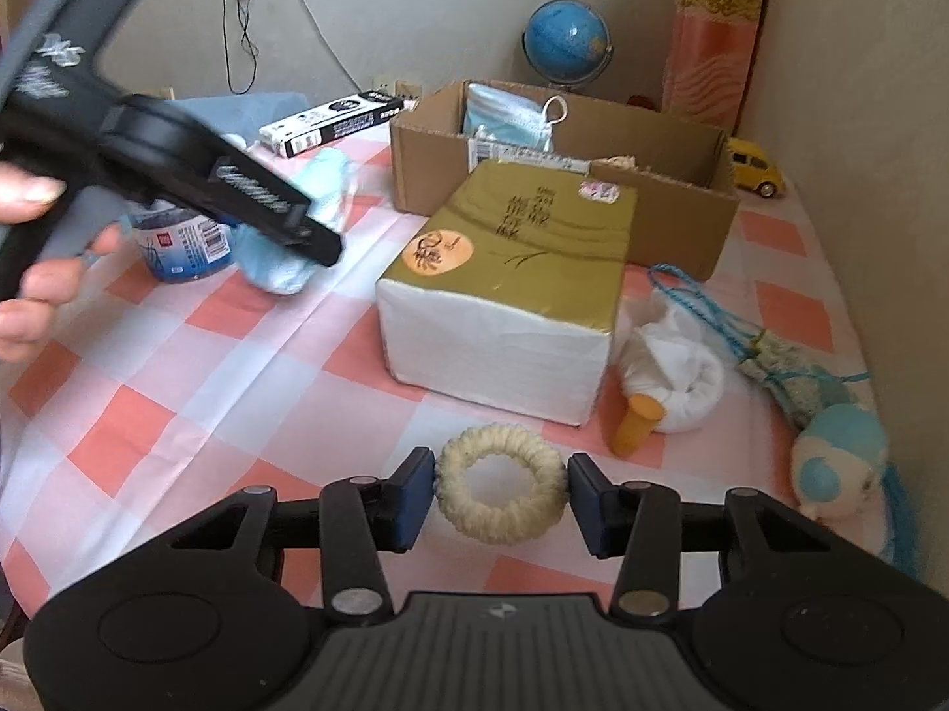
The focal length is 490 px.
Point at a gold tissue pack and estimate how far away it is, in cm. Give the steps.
Pixel: (506, 292)
Endpoints: (398, 257), (617, 311)
Size in the image = sqrt((617 - 398)**2 + (311 - 257)**2) = 226 px
True size ~ 9.1 cm
Depth = focal length * true size / size in the image = 490 * 9.1 / 226 = 19.7 cm
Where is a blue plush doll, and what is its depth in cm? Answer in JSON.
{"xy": [839, 456], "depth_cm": 15.8}
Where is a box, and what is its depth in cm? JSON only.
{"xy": [688, 222], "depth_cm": 26.8}
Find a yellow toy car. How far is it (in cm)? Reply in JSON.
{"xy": [754, 165], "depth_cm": 39.7}
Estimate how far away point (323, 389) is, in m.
0.220
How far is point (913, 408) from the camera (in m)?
0.197
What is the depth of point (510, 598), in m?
0.057
